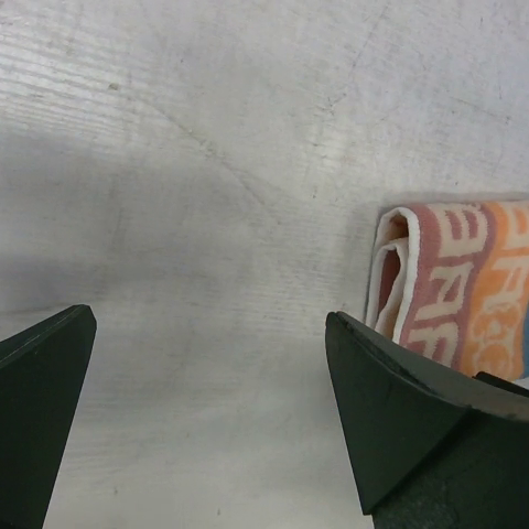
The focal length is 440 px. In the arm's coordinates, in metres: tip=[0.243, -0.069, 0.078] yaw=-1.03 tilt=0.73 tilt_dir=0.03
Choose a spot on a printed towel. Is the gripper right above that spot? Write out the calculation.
Printed towel: pixel (473, 285)
Going straight down, the gripper lands at: (158, 272)
Offset right in the image ≈ 0.191 m
Offset up in the image ≈ -0.022 m
Image right, in the arm's axes = (cos(yaw), sin(yaw)) = (cos(-1.03), sin(-1.03)) = (0.515, -0.857)
Image up, in the arm's axes = (-sin(yaw), cos(yaw)) = (0.857, 0.515)
Move = offset right × image right + offset up × image up = 0.191 × (0.515, -0.857) + (-0.022) × (0.857, 0.515) = (0.080, -0.175) m
New position = tip + move = (0.243, -0.069) + (0.080, -0.175) = (0.323, -0.244) m
Distance to move = √(0.080² + (-0.175)²) = 0.192 m
Lined up (within 0.02 m)? 0.192 ≥ 0.02, so no
